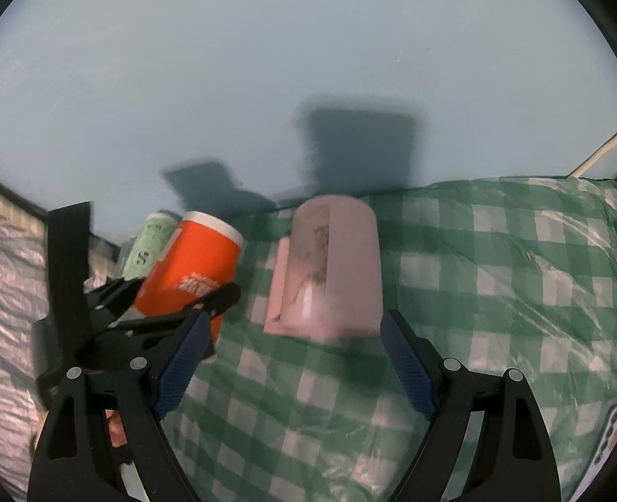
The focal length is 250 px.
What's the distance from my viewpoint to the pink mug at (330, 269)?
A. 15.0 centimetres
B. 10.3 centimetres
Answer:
A. 15.0 centimetres
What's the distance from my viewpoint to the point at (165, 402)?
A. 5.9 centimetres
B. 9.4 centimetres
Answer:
A. 5.9 centimetres
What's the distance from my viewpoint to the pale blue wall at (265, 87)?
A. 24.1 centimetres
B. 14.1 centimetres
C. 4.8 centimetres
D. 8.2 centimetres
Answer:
B. 14.1 centimetres
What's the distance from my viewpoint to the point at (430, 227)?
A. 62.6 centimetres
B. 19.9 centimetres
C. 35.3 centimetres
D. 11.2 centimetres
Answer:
B. 19.9 centimetres
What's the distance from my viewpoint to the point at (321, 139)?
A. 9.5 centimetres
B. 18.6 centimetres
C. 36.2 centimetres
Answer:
B. 18.6 centimetres
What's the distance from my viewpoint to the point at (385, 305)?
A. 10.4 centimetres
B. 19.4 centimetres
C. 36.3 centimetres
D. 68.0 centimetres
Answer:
B. 19.4 centimetres
